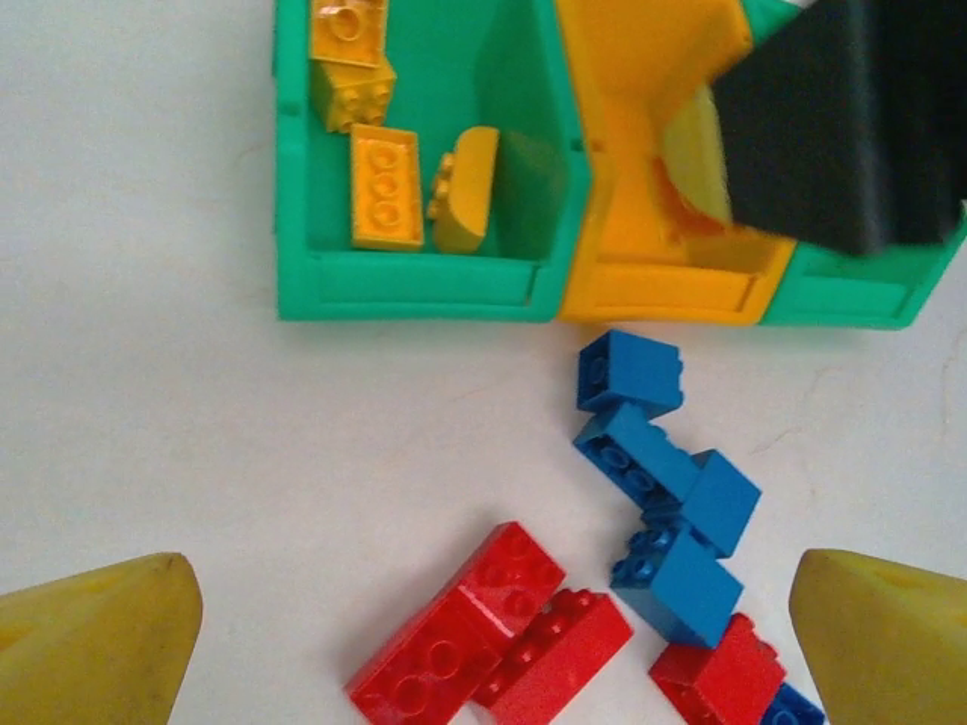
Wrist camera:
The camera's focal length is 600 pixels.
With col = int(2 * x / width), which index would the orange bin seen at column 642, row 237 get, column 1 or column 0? column 1
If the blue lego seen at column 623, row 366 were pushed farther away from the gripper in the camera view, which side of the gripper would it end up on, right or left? right
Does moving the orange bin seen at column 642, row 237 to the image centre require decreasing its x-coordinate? yes
